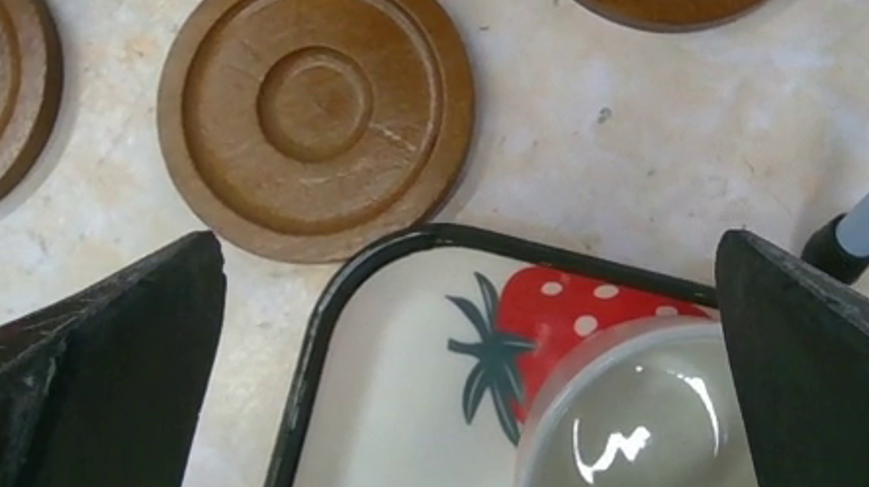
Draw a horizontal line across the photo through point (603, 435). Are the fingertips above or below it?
In the photo, the fingertips are above point (603, 435).
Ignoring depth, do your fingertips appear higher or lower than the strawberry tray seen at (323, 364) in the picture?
In the picture, the fingertips appear higher than the strawberry tray seen at (323, 364).
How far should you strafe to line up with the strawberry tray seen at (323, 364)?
Roughly 5.0 centimeters to the left.
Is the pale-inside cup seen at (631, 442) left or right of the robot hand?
Hmm, right.
